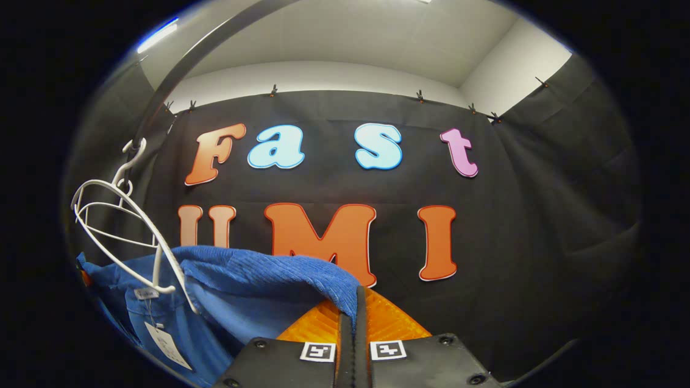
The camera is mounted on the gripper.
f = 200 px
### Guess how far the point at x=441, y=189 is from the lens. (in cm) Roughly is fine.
71 cm

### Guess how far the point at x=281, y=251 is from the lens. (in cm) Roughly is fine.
58 cm

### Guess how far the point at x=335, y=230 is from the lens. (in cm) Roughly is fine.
61 cm

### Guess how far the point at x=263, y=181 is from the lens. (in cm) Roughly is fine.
68 cm

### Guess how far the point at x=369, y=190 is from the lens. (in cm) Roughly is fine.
68 cm

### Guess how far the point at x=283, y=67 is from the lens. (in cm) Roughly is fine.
152 cm

